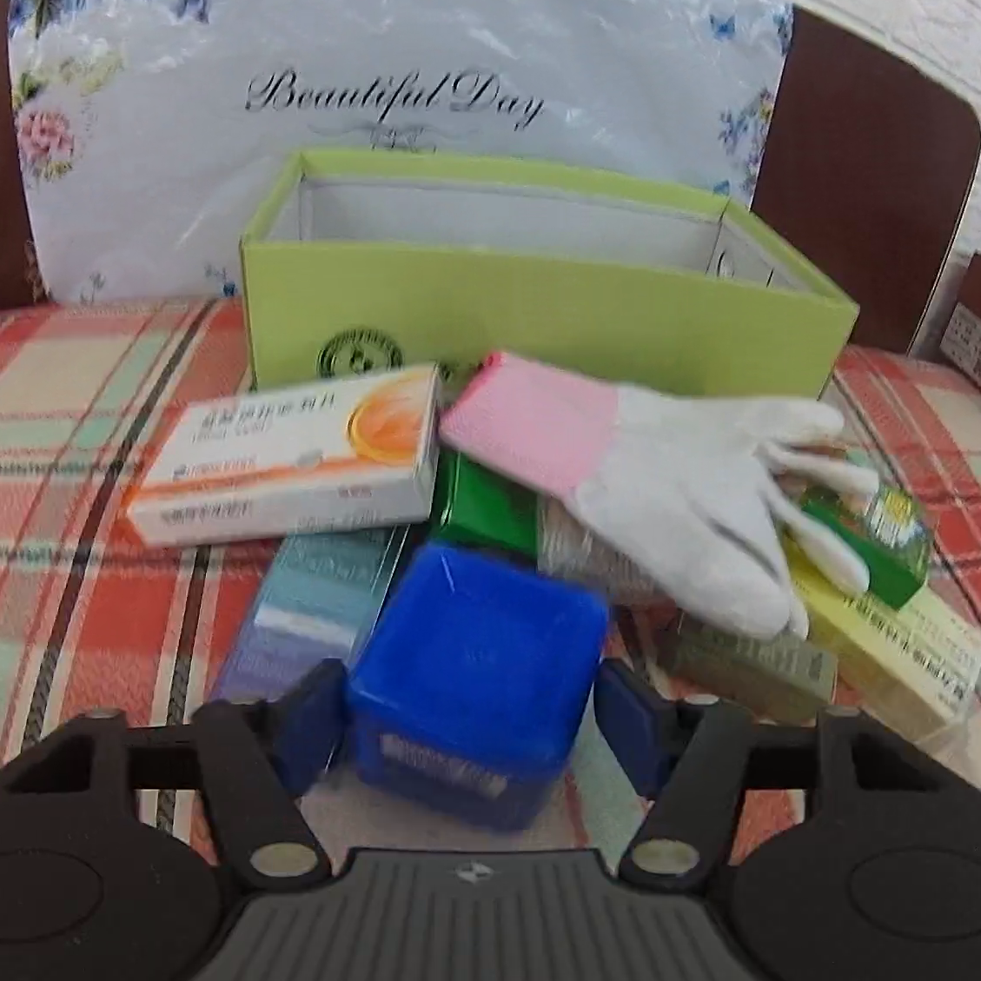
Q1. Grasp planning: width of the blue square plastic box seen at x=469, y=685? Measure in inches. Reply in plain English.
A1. The width of the blue square plastic box seen at x=469, y=685 is 2.0 inches.

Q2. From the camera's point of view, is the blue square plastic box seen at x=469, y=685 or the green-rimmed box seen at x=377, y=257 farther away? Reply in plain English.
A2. For the green-rimmed box seen at x=377, y=257 versus the blue square plastic box seen at x=469, y=685, the deeper object is the green-rimmed box.

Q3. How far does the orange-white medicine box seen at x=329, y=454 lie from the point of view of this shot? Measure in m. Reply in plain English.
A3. The distance from the camera to the orange-white medicine box seen at x=329, y=454 is 0.207 meters.

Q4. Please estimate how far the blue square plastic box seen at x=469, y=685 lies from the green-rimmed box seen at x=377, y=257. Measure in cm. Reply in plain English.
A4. Measured point to point, the blue square plastic box seen at x=469, y=685 and the green-rimmed box seen at x=377, y=257 are 16.6 centimeters apart.

